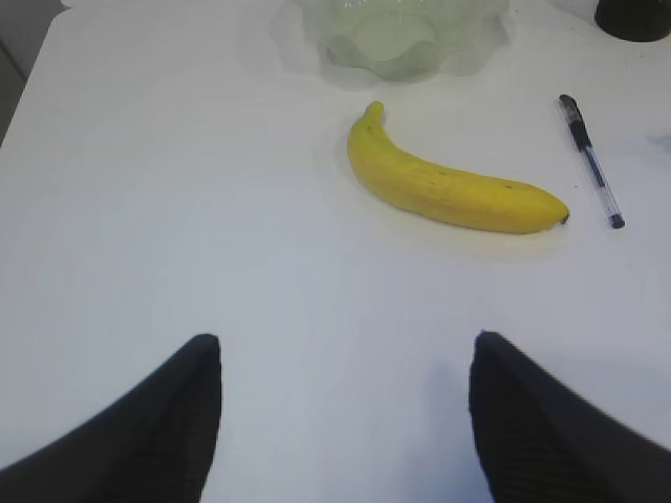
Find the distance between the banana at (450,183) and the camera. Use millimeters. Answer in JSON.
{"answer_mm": 389}
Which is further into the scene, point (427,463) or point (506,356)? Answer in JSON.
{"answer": "point (427,463)"}
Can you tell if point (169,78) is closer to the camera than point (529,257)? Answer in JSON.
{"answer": false}
